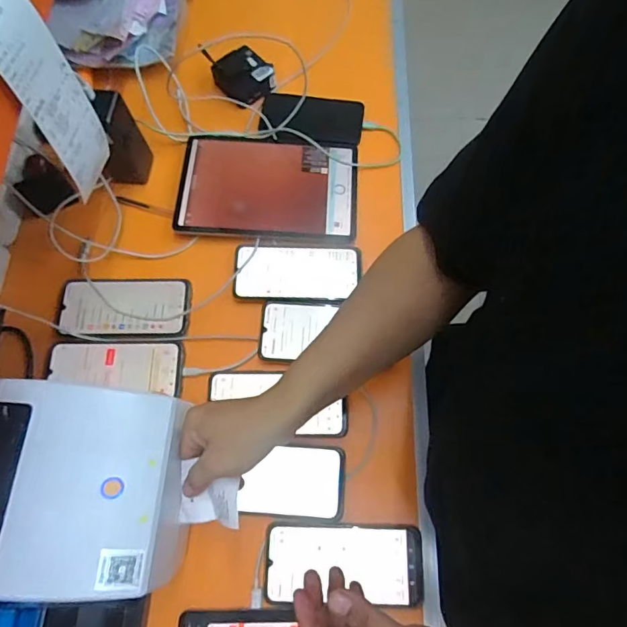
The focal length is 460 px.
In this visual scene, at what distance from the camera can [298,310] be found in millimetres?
602

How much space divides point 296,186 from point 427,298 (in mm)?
313

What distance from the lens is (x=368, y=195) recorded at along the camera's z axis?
0.701 metres

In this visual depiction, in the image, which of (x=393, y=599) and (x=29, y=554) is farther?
(x=393, y=599)

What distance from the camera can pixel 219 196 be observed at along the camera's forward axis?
0.645m

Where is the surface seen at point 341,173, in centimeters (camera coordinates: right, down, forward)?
(4.0, -20.3, 66.8)

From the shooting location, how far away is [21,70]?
395mm

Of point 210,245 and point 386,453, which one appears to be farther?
point 210,245

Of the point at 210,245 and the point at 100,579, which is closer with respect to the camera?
the point at 100,579

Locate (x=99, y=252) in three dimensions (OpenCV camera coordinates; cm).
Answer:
(-29.9, -8.5, 64.3)

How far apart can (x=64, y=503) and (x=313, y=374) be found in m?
0.239

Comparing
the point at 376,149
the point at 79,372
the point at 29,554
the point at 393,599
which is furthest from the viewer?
the point at 376,149

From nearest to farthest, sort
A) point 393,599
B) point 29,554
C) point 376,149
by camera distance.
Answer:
point 29,554
point 393,599
point 376,149

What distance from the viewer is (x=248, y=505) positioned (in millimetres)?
531

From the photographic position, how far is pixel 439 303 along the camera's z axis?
43.5 centimetres

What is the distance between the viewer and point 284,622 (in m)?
0.492

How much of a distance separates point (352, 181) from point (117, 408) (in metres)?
0.445

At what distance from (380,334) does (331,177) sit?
31.7cm

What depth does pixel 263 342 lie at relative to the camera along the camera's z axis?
0.587m

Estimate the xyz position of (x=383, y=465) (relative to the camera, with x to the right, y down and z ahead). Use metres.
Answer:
(0.084, 0.182, 0.550)

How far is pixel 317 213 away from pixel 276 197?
6.2 centimetres

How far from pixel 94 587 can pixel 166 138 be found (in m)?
0.600

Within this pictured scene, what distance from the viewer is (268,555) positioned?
51.3cm
